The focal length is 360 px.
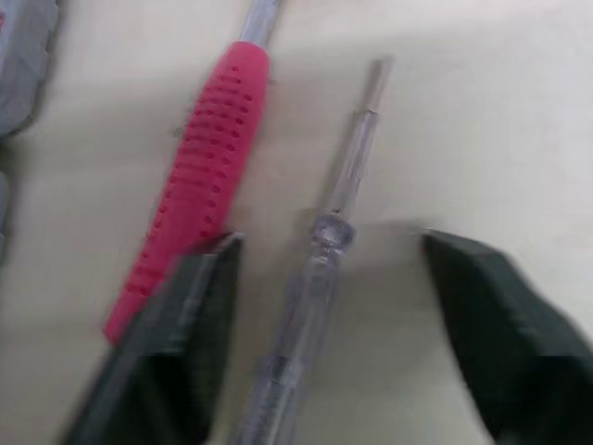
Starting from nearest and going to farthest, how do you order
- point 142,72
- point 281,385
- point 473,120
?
point 281,385 → point 473,120 → point 142,72

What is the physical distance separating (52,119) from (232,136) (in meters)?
0.072

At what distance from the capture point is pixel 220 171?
0.356 ft

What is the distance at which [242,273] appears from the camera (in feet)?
0.338

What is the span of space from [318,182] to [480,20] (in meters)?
0.077

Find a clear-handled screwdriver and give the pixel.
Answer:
(307, 286)

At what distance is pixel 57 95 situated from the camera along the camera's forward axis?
0.133m

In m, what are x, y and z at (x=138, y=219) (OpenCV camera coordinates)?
(-0.049, -0.002, 0.112)

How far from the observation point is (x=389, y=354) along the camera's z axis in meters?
0.088

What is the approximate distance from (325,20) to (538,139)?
0.079 metres

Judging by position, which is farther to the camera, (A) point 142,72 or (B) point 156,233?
(A) point 142,72

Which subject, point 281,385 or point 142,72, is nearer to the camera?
point 281,385

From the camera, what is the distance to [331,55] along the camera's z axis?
0.120 metres

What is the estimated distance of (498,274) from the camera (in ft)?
0.228

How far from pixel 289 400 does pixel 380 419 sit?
2.2 centimetres

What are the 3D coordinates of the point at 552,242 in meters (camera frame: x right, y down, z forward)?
(0.069, 0.005, 0.096)

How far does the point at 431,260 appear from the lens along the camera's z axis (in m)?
0.096

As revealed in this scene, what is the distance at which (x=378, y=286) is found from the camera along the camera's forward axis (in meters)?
0.096
